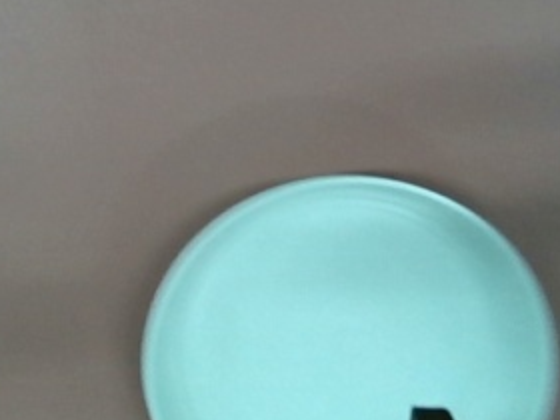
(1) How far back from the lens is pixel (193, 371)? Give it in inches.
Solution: It's about 15.7 in away.
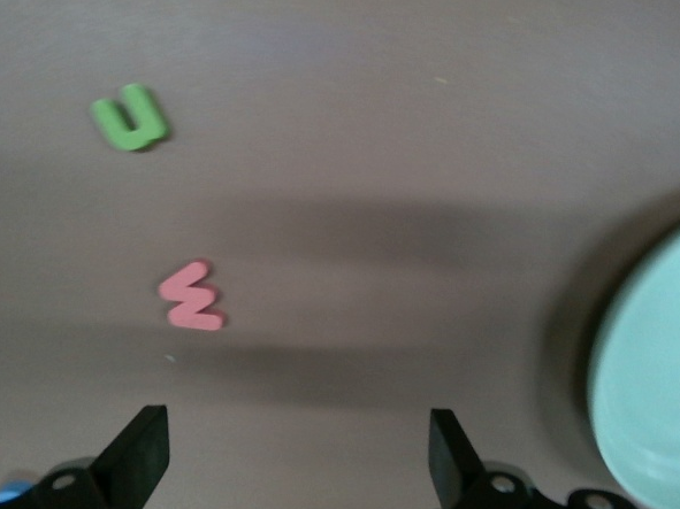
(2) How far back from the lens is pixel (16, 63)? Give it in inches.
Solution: It's about 7.3 in away.
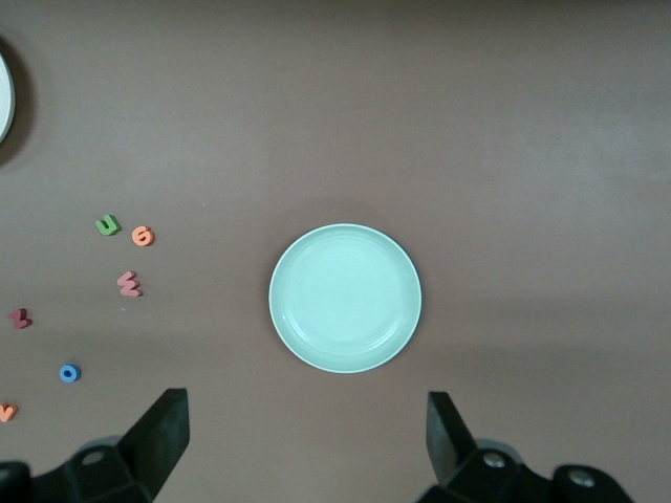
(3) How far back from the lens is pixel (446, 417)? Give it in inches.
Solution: It's about 5.0 in away.
